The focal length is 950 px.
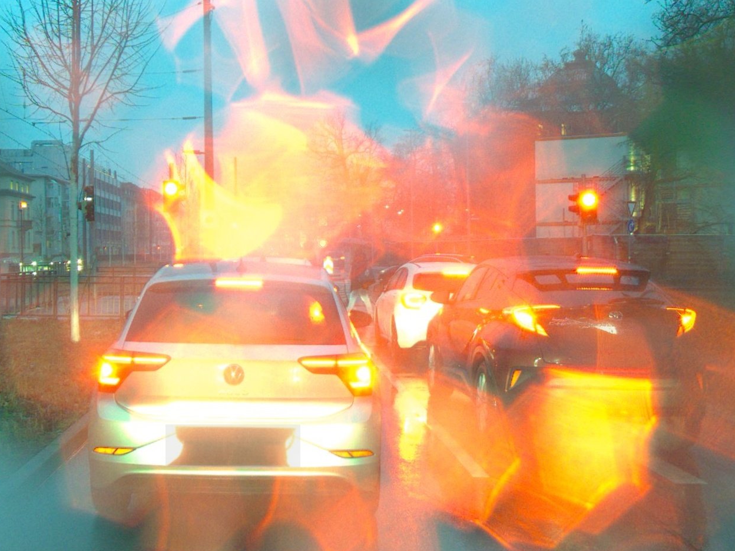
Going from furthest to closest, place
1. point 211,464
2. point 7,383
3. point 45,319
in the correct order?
point 45,319, point 7,383, point 211,464

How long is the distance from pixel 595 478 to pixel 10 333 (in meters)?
12.8

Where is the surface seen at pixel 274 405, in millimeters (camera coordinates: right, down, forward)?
(-501, 666, 5112)

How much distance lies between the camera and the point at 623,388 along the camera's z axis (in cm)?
742

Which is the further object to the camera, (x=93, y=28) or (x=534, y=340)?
(x=93, y=28)

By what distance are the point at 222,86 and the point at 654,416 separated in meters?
25.7

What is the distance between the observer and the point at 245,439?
5126mm

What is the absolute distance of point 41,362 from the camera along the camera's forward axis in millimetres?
12203

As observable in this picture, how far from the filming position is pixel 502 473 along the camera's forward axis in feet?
24.3

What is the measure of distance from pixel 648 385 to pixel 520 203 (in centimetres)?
162

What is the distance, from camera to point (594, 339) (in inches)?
291

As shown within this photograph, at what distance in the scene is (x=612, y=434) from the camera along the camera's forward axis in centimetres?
741

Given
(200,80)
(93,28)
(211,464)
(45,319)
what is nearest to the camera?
(211,464)

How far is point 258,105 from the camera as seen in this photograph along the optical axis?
31.3 m

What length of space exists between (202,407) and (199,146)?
2698 centimetres

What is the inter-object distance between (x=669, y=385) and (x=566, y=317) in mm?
891

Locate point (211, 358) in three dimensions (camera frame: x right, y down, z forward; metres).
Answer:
(-0.84, 0.43, 5.07)

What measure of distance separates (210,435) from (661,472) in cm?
377

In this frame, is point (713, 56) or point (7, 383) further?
point (713, 56)

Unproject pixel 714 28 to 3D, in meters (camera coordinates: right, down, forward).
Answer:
(5.25, -3.58, 14.77)

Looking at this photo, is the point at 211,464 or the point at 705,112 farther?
the point at 705,112

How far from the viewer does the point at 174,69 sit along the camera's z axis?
30.6 m

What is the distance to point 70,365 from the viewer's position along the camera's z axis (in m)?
11.7
